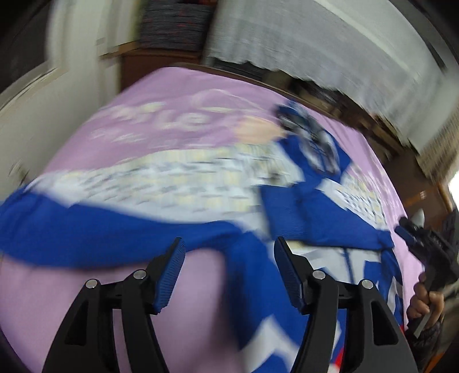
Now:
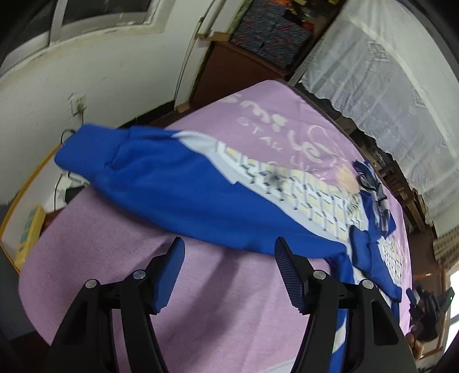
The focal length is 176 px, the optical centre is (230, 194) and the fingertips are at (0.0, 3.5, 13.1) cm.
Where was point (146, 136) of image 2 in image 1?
[12, 200]
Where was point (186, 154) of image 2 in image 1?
[36, 200]
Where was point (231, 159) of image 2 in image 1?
[72, 182]
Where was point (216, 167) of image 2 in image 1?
[55, 199]
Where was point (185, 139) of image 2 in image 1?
[34, 187]
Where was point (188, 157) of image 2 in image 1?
[39, 201]
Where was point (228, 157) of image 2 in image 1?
[66, 183]
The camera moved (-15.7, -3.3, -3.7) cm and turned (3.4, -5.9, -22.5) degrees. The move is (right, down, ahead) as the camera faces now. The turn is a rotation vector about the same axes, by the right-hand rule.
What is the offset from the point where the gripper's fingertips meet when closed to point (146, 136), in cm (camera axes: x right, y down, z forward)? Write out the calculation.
In image 1: (12, 200)
Lens distortion: too large to triangulate
Depth ≈ 14.9 cm
Right of the camera ≈ -8.2 cm
Down from the camera ≈ -5.7 cm
From the fingertips = (right, down, depth) - fingertips = (-8.2, -5.7, 14.9) - (0.0, 3.5, 13.1) = (-8.2, -9.2, 1.8) cm
Is that point where the fingertips would close? no
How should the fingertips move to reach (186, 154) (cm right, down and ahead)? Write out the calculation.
In image 1: (36, 200)
Lens distortion: too large to triangulate
Depth ≈ 16.8 cm
Right of the camera ≈ -4.4 cm
Down from the camera ≈ -4.0 cm
From the fingertips = (right, down, depth) - fingertips = (-4.4, -4.0, 16.8) - (0.0, 3.5, 13.1) = (-4.4, -7.5, 3.7) cm
Is that point where the fingertips would close? no
